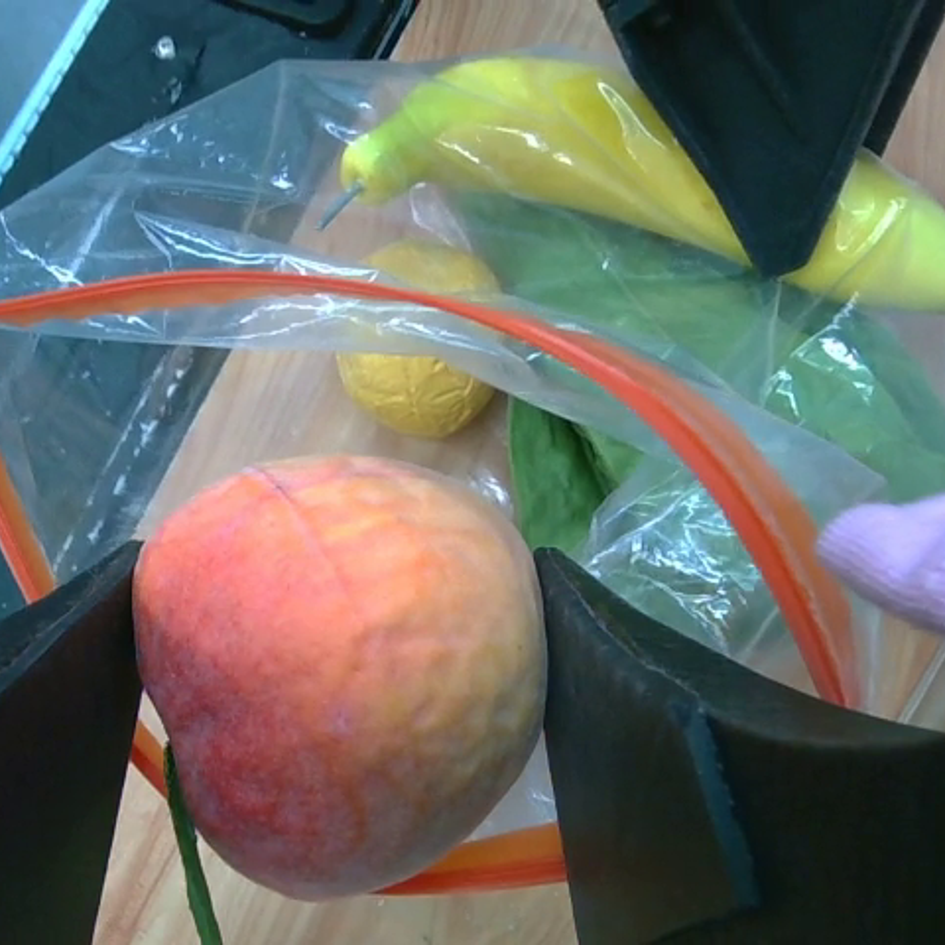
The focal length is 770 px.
3D dist the yellow banana near [562, 132] to the plastic peach near [337, 609]: 15.7 cm.
the plastic peach grasp width: 6.0 cm.
